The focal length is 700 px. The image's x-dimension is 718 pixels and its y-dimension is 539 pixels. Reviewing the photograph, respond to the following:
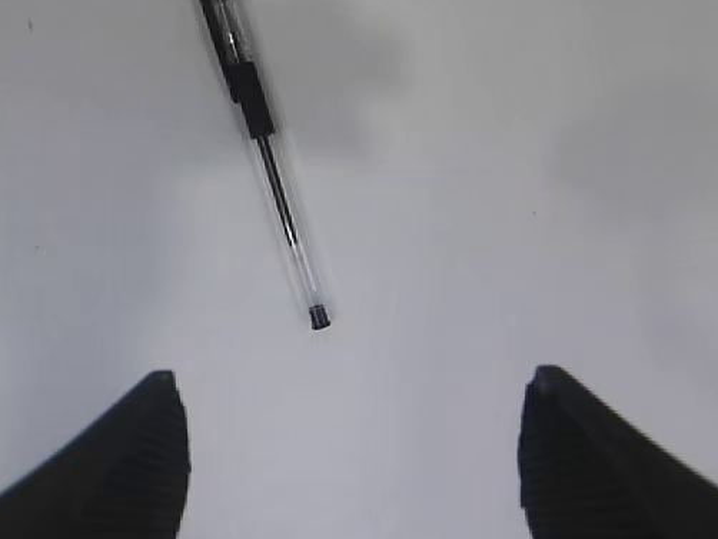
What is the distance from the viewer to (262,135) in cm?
28.2

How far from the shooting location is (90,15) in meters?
0.27

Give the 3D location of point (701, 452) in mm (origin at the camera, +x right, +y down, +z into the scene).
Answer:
(158, 84, 330)

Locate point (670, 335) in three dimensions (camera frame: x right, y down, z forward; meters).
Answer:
(0.141, 0.030, 0.323)

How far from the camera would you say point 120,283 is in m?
0.28

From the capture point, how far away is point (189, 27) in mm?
280

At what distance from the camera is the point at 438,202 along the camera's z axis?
0.30 meters

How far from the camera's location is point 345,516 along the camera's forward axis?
0.31 m

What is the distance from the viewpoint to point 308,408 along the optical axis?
0.30m

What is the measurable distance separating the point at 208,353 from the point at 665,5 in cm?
25.1

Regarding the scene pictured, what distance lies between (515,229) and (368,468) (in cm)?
12.2

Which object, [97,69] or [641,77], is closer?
[97,69]

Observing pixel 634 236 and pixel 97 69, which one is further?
pixel 634 236

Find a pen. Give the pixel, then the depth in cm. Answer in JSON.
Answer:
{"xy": [261, 142], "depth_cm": 28.3}

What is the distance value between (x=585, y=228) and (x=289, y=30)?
6.08 inches

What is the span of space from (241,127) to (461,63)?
0.321ft

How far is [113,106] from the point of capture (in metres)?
0.28
